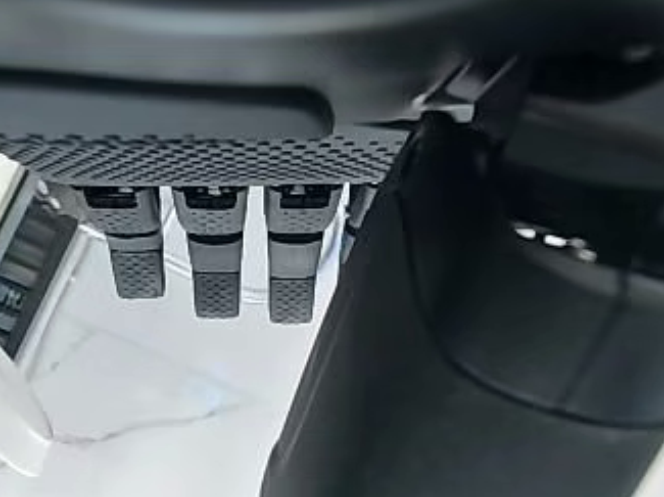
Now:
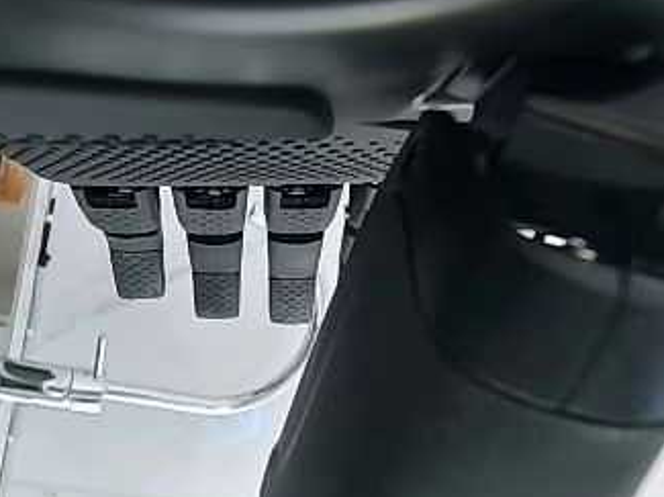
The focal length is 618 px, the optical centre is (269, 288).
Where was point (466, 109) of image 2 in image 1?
on the gripper
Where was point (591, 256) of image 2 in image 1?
on the gripper
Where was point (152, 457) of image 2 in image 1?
[163, 320]
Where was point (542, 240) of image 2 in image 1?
on the gripper
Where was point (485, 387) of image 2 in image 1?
on the gripper
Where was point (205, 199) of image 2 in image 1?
on the gripper
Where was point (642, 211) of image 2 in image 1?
on the gripper
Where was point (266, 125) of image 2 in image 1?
on the gripper
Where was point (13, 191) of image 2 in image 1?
hidden
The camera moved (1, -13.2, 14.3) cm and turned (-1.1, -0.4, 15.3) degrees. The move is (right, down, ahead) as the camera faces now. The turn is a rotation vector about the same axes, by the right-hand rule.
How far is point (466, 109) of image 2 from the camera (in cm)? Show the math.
In image 1: it moves with the camera, so can't triangulate
Depth by eye: about 6.1 cm
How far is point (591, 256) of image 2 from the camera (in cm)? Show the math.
In image 1: it moves with the camera, so can't triangulate
Depth by eye: about 5.4 cm
